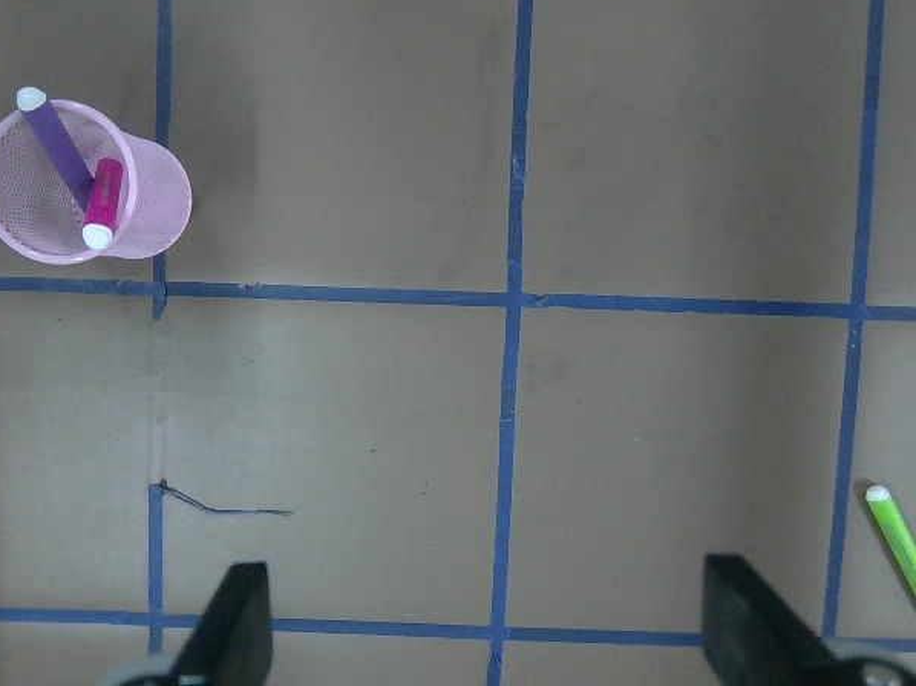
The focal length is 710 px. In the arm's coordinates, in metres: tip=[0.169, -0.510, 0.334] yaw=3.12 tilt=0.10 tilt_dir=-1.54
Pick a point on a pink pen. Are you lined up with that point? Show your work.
Pink pen: at (104, 199)
Going straight down, the gripper lands at: (451, 397)
Error right in the image ≈ -0.192 m
Error up in the image ≈ 0.128 m
Image right, in the arm's axes = (cos(yaw), sin(yaw)) = (cos(3.12), sin(3.12)) = (-1.000, 0.022)
Image up, in the arm's axes = (-sin(yaw), cos(yaw)) = (-0.022, -1.000)
Move = error right × image right + error up × image up = -0.192 × (-1.000, 0.022) + 0.128 × (-0.022, -1.000) = (0.189, -0.132) m
New position = tip + move = (0.169, -0.510) + (0.189, -0.132) = (0.358, -0.642) m
Length of the move = √(0.189² + (-0.132)²) = 0.231 m
Lined up (within 0.02 m)? 0.231 ≥ 0.02, so no
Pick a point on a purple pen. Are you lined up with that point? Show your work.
Purple pen: at (35, 107)
Going straight down, the gripper lands at: (451, 397)
Error right in the image ≈ -0.211 m
Error up in the image ≈ 0.170 m
Image right, in the arm's axes = (cos(yaw), sin(yaw)) = (cos(3.12), sin(3.12)) = (-1.000, 0.022)
Image up, in the arm's axes = (-sin(yaw), cos(yaw)) = (-0.022, -1.000)
Move = error right × image right + error up × image up = -0.211 × (-1.000, 0.022) + 0.170 × (-0.022, -1.000) = (0.207, -0.175) m
New position = tip + move = (0.169, -0.510) + (0.207, -0.175) = (0.376, -0.685) m
Length of the move = √(0.207² + (-0.175)²) = 0.271 m
Lined up (within 0.02 m)? 0.271 ≥ 0.02, so no
